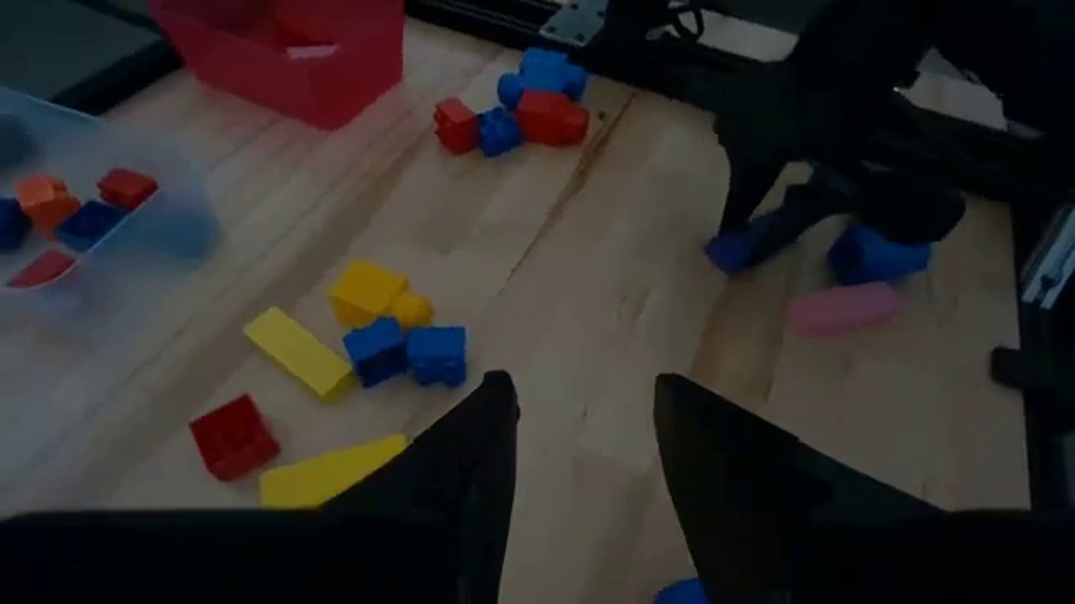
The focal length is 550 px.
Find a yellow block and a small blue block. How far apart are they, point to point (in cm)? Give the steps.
Yellow block: pixel (277, 334), depth ≈ 32.5 cm
Small blue block: pixel (375, 344), depth ≈ 30.5 cm
Difference in the image plane ≈ 6.5 cm
Depth difference = 32.5 − 30.5 = 2.0 cm
Straight-line distance = √(difference in the image plane² + depth difference²) = √(6.5² + 2.0²) = 6.8 cm
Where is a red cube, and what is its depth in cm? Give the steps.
Location: (237, 443)
Edges: (218, 408), (250, 471)
Apparent span = √((250 − 218)² + (471 − 408)²) = 71 px
Actual span ≈ 3.8 cm
Depth = focal length × actual span ÷ apparent span = 550 × 3.8 ÷ 71 = 29.4 cm
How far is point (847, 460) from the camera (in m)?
0.313
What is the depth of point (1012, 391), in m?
0.346
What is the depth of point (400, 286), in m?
0.331
